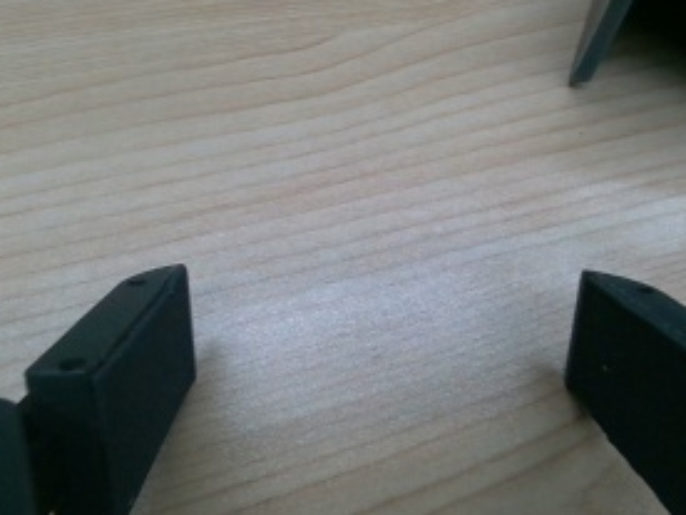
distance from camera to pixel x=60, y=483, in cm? 6 cm.
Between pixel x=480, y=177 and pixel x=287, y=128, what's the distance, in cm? 5 cm.
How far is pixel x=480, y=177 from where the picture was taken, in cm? 13 cm.
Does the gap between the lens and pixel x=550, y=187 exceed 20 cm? No.
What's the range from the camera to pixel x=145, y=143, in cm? 14 cm.
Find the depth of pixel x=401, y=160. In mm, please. 135 mm.
